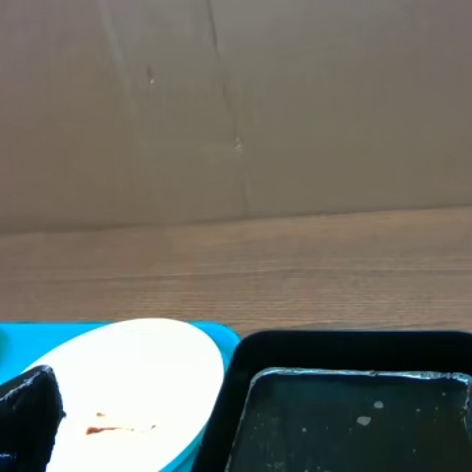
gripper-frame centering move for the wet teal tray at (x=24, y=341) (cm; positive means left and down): +24.7, +21.2
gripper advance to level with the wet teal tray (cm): 27.9
